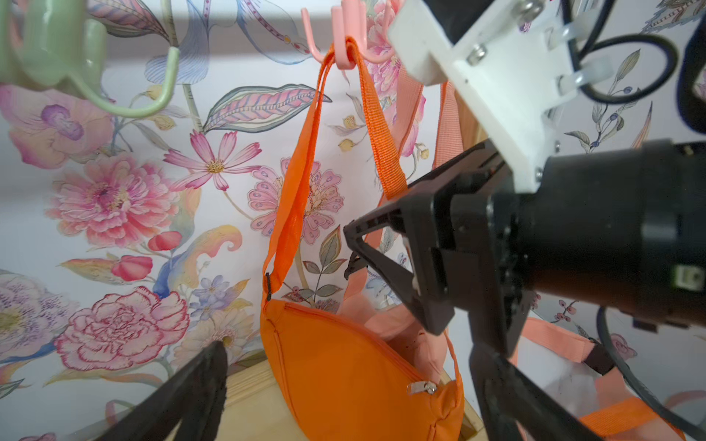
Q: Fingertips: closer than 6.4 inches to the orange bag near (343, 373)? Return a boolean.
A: false
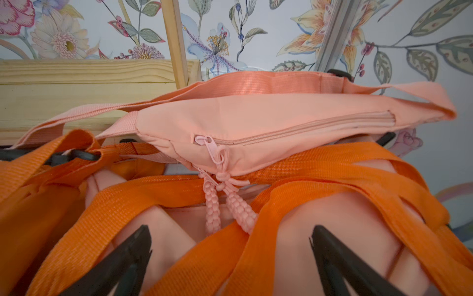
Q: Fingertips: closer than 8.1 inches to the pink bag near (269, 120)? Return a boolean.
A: true
